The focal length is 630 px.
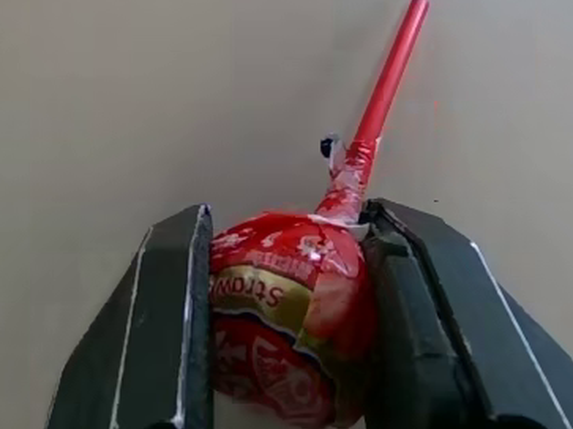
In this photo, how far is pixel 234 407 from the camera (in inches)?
3.66

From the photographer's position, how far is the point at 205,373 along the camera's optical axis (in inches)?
2.70

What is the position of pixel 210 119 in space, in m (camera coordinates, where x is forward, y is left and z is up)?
(0.122, 0.015, 0.019)

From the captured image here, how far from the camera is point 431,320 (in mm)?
68

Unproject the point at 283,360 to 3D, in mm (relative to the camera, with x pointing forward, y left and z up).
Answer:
(78, 1, -18)

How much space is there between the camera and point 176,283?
0.07 m

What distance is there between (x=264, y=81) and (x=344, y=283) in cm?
6.1

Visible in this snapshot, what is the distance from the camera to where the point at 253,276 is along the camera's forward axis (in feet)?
0.26

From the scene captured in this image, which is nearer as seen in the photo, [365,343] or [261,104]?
[365,343]

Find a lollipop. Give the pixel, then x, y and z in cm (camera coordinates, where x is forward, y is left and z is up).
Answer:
(286, 311), at (7.8, 0.0, -1.2)

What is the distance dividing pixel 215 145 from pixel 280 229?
3.8cm

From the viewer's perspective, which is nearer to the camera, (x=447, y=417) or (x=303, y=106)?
(x=447, y=417)

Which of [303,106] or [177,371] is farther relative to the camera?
[303,106]

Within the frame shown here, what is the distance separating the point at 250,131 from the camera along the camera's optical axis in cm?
12.0

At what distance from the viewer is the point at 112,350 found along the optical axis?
0.211 ft

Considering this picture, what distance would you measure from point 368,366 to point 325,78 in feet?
0.22

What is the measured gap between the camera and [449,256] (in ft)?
0.25

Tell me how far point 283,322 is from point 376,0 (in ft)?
0.29
